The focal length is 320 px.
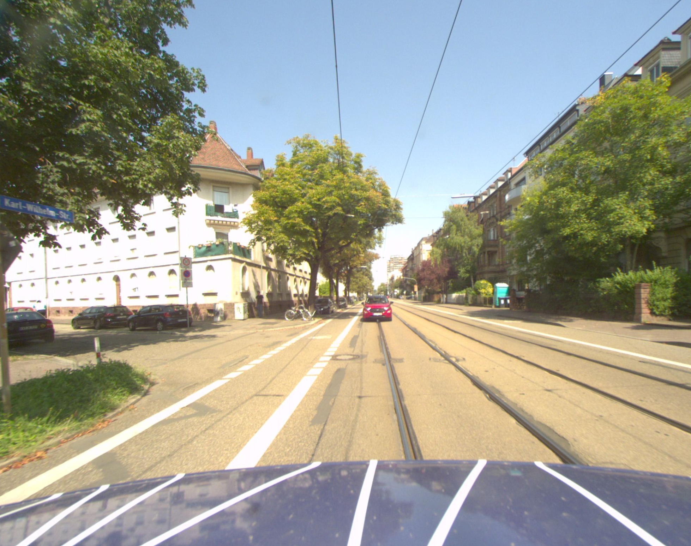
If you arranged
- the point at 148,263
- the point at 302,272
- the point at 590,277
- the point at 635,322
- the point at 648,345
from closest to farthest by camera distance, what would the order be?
the point at 648,345
the point at 635,322
the point at 590,277
the point at 148,263
the point at 302,272

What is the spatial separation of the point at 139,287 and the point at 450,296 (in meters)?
37.3

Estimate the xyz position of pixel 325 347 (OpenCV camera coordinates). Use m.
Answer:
(-0.60, 2.50, 10.62)

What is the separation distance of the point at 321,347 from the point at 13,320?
489 inches

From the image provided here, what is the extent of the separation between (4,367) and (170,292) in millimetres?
15284

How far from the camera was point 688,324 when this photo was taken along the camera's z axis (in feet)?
39.2

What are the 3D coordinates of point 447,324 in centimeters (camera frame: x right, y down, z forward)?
(595, 298, 1789)

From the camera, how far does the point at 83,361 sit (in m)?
10.6

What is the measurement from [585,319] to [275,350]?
16.2 meters

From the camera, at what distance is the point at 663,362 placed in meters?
7.11

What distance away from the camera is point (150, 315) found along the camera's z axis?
1805 centimetres

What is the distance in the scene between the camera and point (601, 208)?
45.5ft

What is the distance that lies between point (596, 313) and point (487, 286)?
60.6 ft

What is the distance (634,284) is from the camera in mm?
12845

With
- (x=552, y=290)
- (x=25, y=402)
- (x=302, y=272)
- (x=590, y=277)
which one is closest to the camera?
(x=25, y=402)

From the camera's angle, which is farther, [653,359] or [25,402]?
[653,359]

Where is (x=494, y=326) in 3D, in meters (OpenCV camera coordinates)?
(7.95, 2.84, 16.19)

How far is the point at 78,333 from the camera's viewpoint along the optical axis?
20.3 m

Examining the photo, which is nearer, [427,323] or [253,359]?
[253,359]

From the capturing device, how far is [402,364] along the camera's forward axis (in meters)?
7.96

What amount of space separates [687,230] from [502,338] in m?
14.1

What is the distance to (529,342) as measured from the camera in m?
10.7

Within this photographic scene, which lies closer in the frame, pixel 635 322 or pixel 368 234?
pixel 635 322
